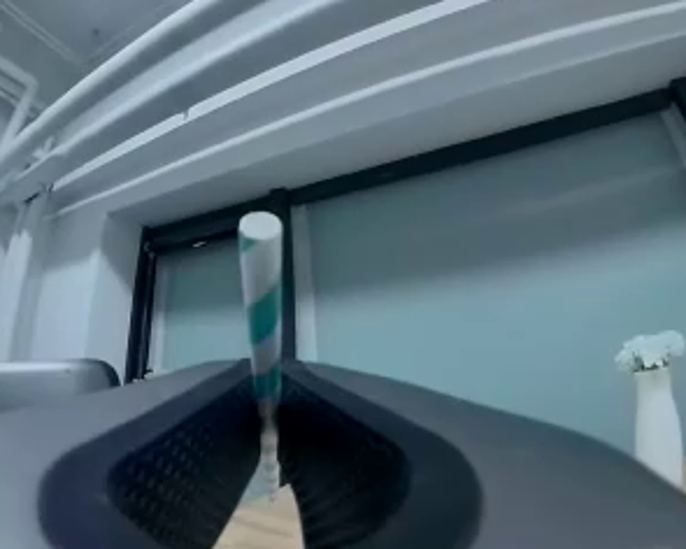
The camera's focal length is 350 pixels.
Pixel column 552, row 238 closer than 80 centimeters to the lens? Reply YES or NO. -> NO
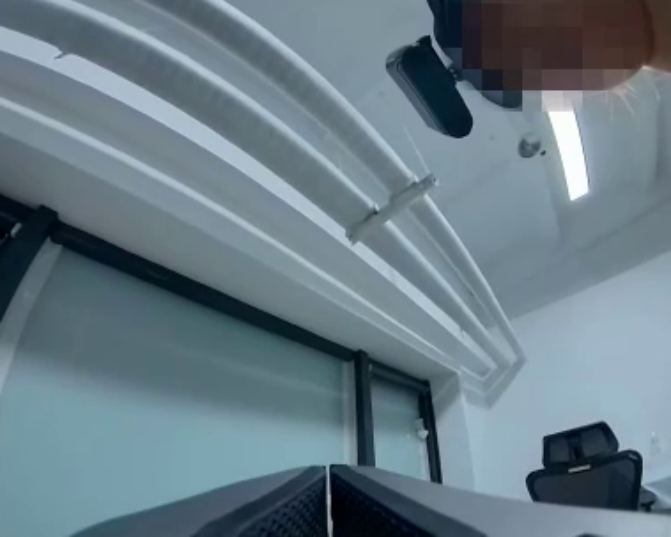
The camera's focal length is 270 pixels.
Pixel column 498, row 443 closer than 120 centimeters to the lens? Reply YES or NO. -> NO
